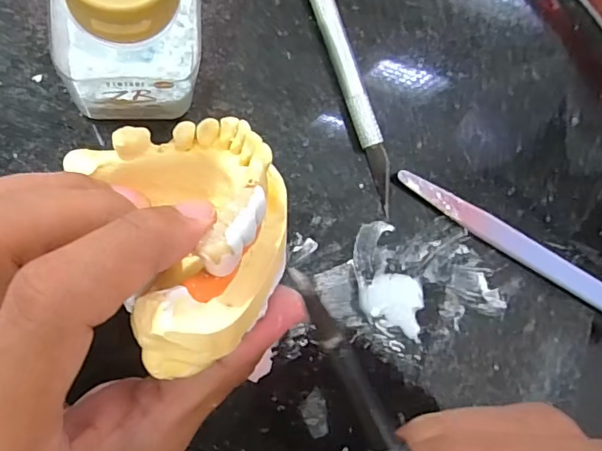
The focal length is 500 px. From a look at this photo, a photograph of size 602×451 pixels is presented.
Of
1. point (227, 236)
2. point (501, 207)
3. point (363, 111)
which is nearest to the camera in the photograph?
point (227, 236)

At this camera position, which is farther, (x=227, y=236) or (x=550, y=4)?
(x=550, y=4)

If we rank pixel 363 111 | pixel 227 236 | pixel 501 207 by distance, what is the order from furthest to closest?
pixel 501 207, pixel 363 111, pixel 227 236

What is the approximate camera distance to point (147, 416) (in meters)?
0.131

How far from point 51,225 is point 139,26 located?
0.052 meters

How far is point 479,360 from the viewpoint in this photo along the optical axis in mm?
206

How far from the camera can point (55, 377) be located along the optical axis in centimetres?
9.0

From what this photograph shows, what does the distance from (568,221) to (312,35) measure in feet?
0.406

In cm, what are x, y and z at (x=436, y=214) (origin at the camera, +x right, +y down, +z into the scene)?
(4.9, -0.4, 20.4)

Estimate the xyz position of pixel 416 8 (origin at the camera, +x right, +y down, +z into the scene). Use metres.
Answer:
(0.042, -0.084, 0.206)

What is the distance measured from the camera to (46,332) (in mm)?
86

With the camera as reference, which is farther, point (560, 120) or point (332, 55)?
point (560, 120)

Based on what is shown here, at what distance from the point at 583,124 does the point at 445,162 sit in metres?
0.060

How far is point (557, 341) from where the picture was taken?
8.43 inches

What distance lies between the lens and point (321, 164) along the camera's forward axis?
0.193 meters

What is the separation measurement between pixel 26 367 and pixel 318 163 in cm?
13.1

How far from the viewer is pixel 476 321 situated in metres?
0.206

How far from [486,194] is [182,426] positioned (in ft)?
0.470

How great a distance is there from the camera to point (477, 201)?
209mm

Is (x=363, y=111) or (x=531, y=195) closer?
(x=363, y=111)

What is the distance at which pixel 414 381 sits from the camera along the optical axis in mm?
198

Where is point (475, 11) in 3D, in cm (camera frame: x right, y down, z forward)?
(6.5, -8.4, 21.3)

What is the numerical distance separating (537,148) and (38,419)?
0.661 ft
